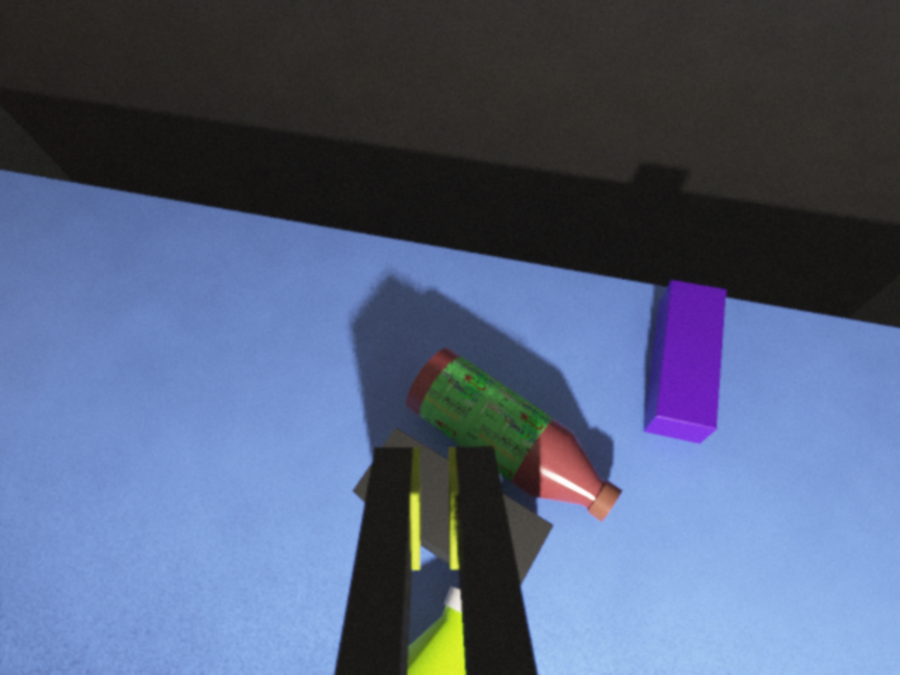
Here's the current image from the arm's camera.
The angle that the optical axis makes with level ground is 64 deg.
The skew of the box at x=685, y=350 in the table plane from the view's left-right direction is 76 deg.
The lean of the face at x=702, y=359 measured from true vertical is 90 deg.
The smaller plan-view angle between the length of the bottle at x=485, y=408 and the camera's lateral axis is 37 deg.
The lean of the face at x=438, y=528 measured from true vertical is 90 deg.
